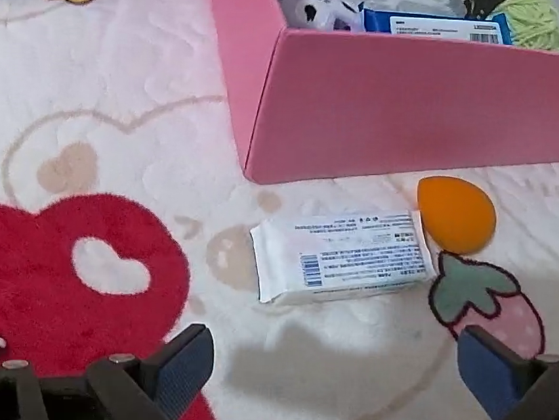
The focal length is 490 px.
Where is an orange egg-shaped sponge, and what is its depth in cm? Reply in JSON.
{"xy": [459, 217], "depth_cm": 25.3}
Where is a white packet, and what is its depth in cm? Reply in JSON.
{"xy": [343, 256], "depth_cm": 23.7}
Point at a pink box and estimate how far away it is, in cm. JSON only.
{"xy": [321, 104], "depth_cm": 21.1}
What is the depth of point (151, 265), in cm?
22.5
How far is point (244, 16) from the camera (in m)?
0.217
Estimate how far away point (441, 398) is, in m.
0.231
